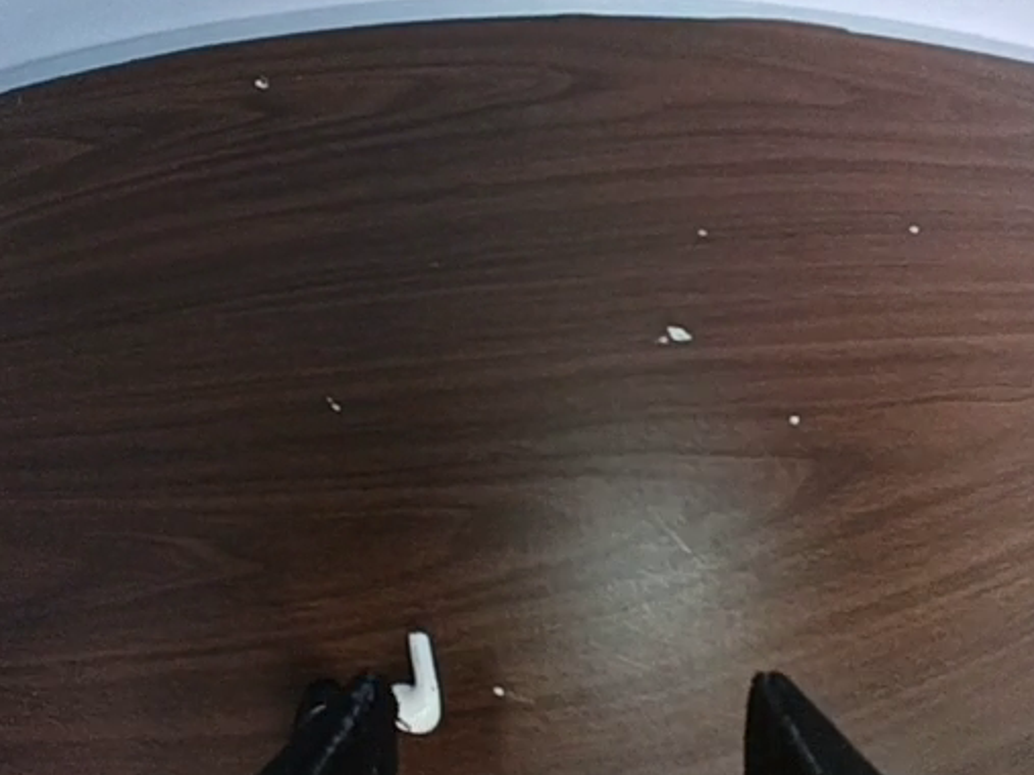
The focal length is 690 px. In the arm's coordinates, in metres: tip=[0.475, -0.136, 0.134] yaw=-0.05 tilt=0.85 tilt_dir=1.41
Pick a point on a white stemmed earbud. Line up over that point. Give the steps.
White stemmed earbud: pixel (417, 686)
Where the gripper would land: (522, 671)
Offset right in the picture ≈ -0.033 m
Offset up in the picture ≈ -0.007 m
Picture right, in the arm's axes = (cos(yaw), sin(yaw)) = (cos(-0.05), sin(-0.05)) = (0.999, -0.050)
Picture up, in the arm's axes = (-sin(yaw), cos(yaw)) = (0.050, 0.999)
Move = offset right · picture right + offset up · picture up = -0.033 · (0.999, -0.050) + (-0.007) · (0.050, 0.999) = (-0.033, -0.005) m
Target = tip + move = (0.475, -0.136) + (-0.033, -0.005) = (0.442, -0.141) m
Distance to move = √((-0.033)² + (-0.005)²) = 0.033 m
Lined up before the move (within 0.02 m)? 0.033 ≥ 0.02, so no
